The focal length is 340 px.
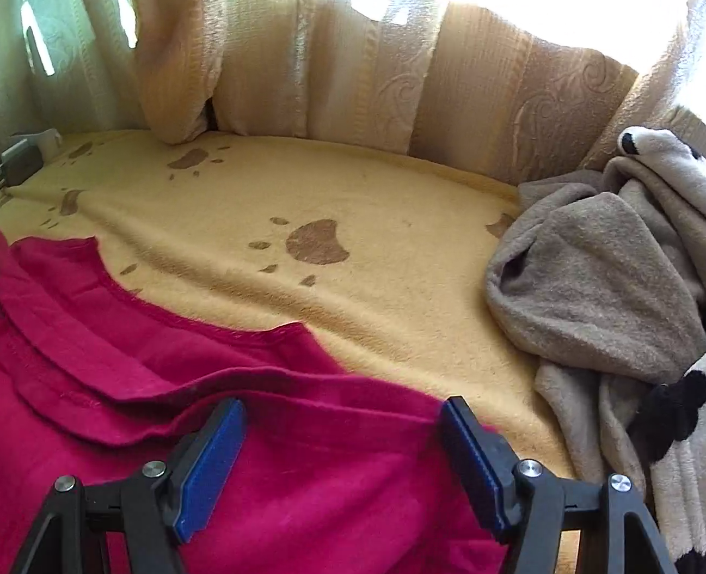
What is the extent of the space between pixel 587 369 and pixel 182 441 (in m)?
0.187

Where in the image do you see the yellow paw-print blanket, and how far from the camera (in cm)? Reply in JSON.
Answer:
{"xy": [338, 200], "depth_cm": 24.6}

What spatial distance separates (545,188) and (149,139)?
0.418m

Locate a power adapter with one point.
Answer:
(19, 159)

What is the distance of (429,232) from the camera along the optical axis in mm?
229

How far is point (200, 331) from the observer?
16.1 centimetres

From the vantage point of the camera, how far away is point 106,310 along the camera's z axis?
6.40 inches

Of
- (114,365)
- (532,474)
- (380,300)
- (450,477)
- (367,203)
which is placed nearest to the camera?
(532,474)

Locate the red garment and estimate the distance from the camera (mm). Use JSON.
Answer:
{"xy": [131, 451], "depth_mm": 105}

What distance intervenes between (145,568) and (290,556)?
64 mm

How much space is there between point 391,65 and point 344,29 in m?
0.048

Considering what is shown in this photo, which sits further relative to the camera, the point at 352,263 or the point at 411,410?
the point at 352,263

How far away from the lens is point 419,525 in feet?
0.313

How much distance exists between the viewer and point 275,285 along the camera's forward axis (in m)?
0.184

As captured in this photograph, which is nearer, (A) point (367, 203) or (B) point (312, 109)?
(A) point (367, 203)

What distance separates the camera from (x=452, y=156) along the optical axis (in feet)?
0.904

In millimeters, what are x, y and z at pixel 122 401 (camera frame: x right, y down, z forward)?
(-101, 48, 115)

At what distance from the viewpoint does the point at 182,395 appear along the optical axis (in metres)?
0.117

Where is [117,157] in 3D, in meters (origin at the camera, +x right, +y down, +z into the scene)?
(-0.273, -0.160, 0.302)

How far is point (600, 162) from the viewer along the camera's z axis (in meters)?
0.212
